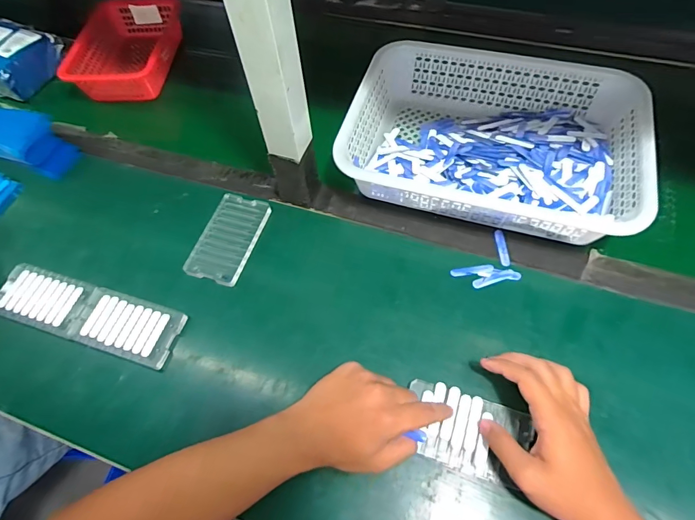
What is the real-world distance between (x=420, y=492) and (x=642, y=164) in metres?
0.432

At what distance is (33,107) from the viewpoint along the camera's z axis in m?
0.721

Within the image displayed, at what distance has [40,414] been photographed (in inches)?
17.19

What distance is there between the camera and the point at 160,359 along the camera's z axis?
0.460 meters

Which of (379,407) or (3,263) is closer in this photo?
(379,407)

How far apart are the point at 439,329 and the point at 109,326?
0.381m

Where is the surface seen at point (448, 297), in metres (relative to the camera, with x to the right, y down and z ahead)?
(0.118, 0.043, 0.477)

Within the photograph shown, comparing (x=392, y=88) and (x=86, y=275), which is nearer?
(x=86, y=275)

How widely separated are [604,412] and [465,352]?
0.465 feet

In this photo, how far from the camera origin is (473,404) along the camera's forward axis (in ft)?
1.341

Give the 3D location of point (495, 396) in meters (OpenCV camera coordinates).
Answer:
(0.152, 0.140, 0.420)

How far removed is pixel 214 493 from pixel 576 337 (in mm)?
393

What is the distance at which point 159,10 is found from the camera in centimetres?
74.3

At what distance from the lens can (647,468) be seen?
0.381 m

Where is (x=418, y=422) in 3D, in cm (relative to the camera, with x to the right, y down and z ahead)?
(6.3, 14.3, 36.2)

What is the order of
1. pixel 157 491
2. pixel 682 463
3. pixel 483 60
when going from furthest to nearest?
1. pixel 483 60
2. pixel 682 463
3. pixel 157 491

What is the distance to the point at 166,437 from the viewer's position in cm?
43.4

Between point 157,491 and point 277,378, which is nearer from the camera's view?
point 157,491

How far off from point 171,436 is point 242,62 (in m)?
0.384

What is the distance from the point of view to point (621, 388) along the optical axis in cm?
41.9

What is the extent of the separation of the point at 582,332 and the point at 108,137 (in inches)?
28.08

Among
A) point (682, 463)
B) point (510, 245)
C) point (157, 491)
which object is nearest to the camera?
point (157, 491)

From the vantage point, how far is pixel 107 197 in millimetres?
598
